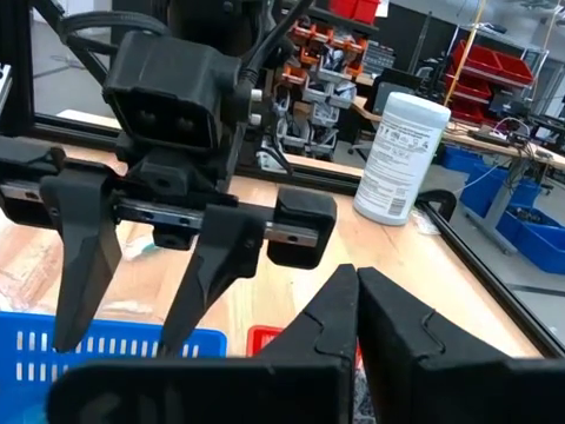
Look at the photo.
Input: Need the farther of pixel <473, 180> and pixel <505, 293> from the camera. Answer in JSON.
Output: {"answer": "pixel <473, 180>"}
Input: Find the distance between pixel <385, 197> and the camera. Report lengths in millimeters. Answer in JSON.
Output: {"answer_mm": 635}
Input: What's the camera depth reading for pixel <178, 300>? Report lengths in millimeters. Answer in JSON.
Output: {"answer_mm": 178}
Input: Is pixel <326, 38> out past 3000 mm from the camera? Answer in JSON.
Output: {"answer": false}
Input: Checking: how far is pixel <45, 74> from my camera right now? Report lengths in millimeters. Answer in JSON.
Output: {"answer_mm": 3508}
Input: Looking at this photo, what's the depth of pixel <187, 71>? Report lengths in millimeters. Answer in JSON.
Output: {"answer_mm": 169}
